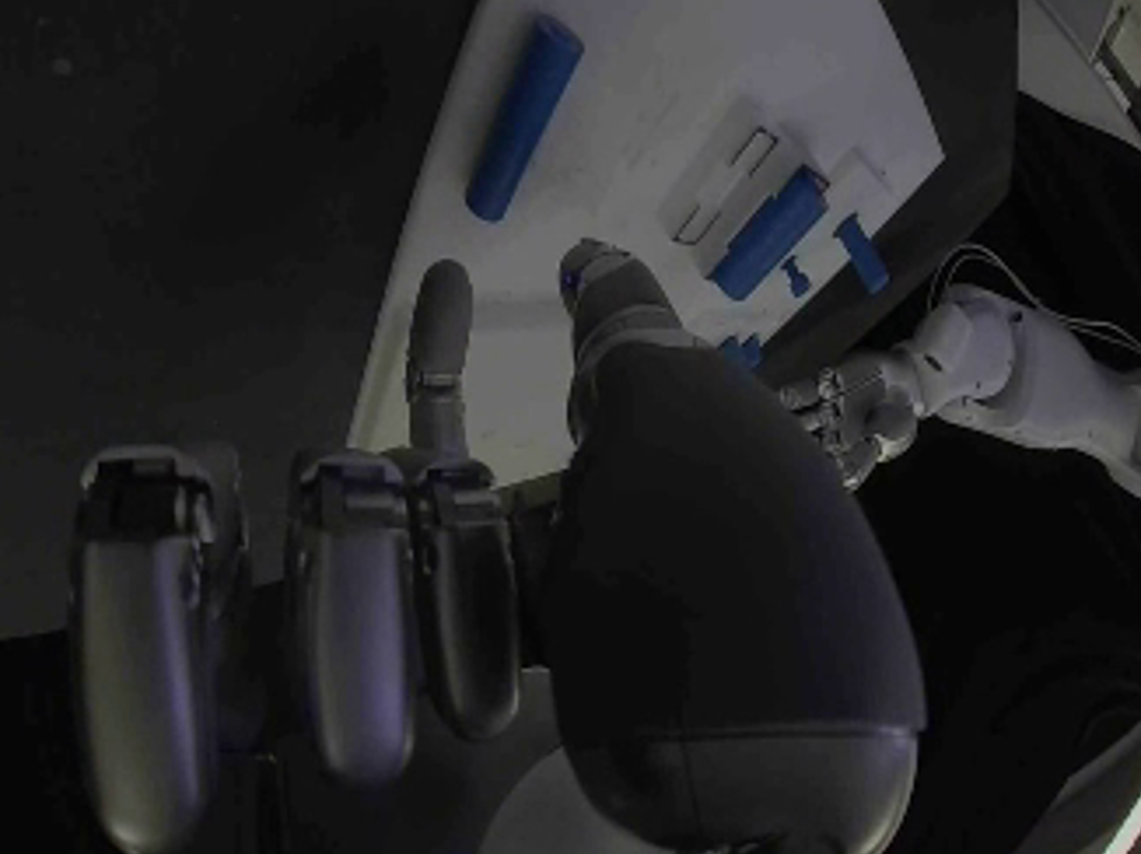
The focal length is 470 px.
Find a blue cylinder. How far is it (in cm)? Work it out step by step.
Pixel: (547, 61)
Opposite edges: (485, 220), (563, 25)
Size in the image = sqrt((563 - 485)**2 + (220 - 25)**2) = 210 px
Real size ~ 5.0 cm
Distance = focal length * real size / size in the image = 470 * 5.0 / 210 = 11.2 cm
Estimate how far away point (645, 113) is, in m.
0.147
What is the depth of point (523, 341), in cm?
22.0
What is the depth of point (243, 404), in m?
0.185
